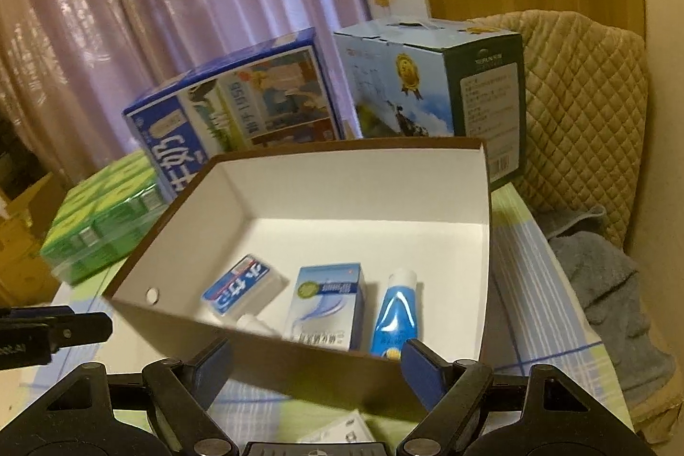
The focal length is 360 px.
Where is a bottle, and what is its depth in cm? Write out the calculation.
Pixel: (396, 324)
Endpoints: (380, 309), (417, 318)
Apparent size = √((417 - 380)² + (318 - 309)²) = 38 px
Real size ≈ 3.5 cm
Depth = focal length × real size / apparent size = 360 × 3.5 / 38 = 33.2 cm
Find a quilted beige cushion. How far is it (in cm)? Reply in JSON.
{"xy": [585, 68], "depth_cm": 42.4}
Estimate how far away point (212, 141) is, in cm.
45.7
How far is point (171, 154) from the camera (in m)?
0.471
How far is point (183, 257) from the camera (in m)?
0.416
